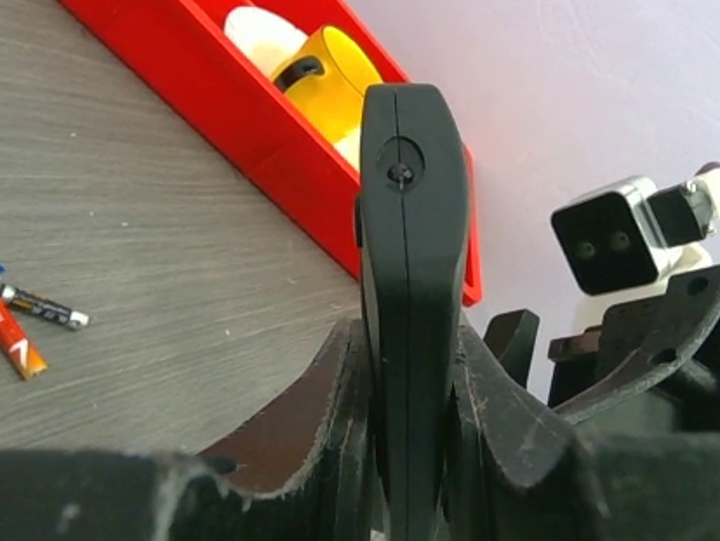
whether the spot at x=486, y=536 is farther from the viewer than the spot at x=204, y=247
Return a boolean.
False

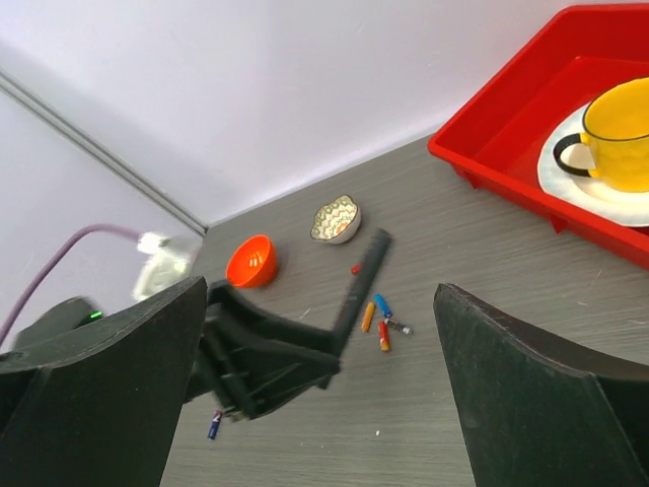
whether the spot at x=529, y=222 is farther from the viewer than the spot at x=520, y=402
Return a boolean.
True

